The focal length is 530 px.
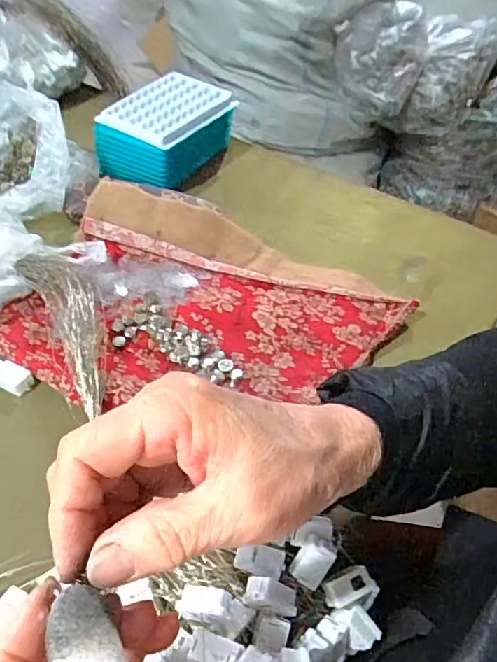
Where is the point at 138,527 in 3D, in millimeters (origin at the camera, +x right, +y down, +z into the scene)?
(-37, 66, 169)

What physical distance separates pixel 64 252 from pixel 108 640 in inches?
14.33

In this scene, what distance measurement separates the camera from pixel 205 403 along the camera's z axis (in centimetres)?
18.1

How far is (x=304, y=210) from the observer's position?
1.856 ft

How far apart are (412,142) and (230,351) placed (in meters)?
1.346

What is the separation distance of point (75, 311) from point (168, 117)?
273 millimetres

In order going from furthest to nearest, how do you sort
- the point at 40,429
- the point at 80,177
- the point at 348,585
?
the point at 80,177 > the point at 40,429 > the point at 348,585

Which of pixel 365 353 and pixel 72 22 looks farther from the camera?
pixel 72 22

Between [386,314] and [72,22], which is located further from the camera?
[72,22]

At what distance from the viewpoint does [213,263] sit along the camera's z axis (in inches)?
18.44

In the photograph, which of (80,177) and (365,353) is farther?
(80,177)

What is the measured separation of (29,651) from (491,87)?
1.668m

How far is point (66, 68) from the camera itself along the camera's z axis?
68.8cm

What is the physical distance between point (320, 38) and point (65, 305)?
1.343 metres

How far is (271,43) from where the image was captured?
1469 mm

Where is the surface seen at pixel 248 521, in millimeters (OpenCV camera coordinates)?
(0, 62, 167)

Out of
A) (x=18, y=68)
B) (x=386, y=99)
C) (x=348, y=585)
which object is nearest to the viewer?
(x=348, y=585)

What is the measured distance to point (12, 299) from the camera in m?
0.432

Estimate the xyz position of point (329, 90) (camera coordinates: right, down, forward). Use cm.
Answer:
(20.0, -61.5, 150.5)

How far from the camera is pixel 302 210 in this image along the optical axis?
56.7 cm

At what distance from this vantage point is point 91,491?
0.565 ft

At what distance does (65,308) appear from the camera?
15.40 inches

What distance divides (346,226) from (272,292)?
13.5 cm
